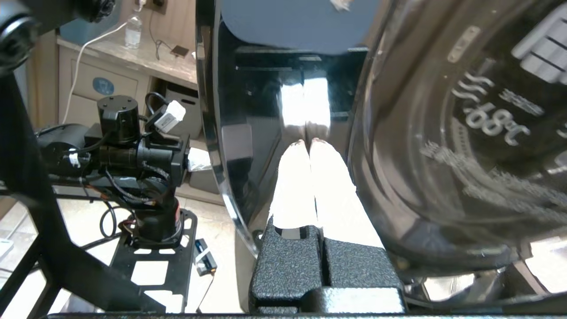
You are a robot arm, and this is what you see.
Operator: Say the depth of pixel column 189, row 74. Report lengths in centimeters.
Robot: 150.5 cm.
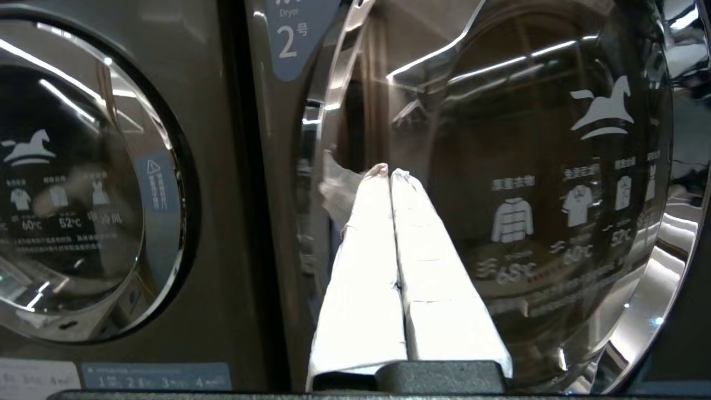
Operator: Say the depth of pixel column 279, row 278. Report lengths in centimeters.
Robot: 54.5 cm.
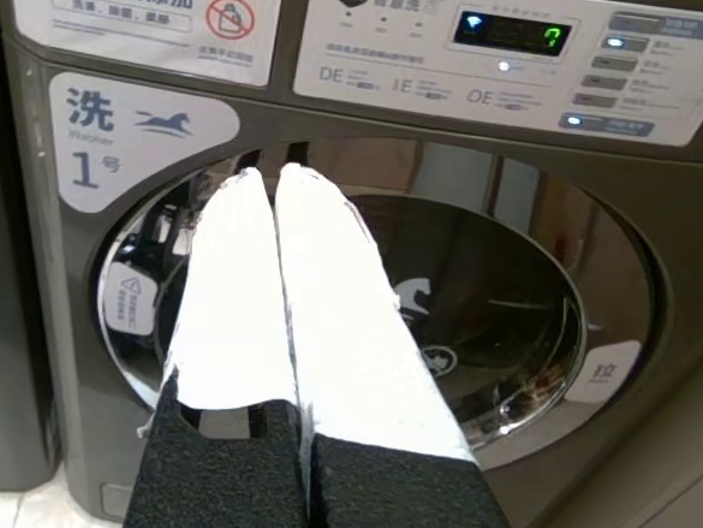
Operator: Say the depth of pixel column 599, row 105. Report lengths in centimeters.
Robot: 55.6 cm.
